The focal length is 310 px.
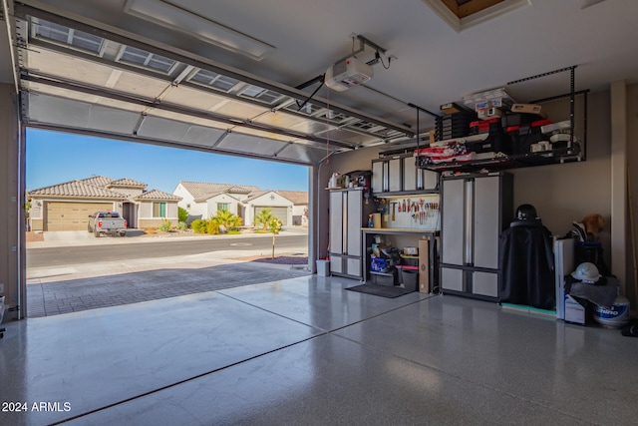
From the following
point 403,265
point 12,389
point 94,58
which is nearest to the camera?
point 12,389

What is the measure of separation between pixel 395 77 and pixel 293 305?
350 centimetres

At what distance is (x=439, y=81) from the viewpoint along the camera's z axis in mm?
4094

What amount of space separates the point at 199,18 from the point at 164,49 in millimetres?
476

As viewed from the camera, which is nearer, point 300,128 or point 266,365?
point 266,365

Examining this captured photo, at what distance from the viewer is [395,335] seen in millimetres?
3488

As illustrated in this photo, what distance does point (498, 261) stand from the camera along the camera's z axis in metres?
4.76

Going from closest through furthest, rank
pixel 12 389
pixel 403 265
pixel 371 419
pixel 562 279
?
pixel 371 419, pixel 12 389, pixel 562 279, pixel 403 265

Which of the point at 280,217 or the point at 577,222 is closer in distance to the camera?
the point at 577,222

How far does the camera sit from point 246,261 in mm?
9938

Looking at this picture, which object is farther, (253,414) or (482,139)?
(482,139)

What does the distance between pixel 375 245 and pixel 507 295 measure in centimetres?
259

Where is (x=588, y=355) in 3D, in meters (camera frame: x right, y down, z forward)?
(2.57, 1.36, 2.97)

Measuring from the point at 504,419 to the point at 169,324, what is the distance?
357cm

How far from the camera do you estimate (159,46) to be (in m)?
2.84

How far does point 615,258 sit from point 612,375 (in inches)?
86.0

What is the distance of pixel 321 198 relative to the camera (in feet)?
25.7

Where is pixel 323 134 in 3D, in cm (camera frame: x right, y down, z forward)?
(9, -155, 614)

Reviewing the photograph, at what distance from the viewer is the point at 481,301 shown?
4941mm

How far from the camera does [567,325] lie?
381 centimetres

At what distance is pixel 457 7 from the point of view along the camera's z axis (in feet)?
9.46

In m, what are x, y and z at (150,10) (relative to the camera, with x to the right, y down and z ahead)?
(-1.38, -1.66, 2.55)

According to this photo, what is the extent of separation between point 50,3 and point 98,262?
9.37 metres
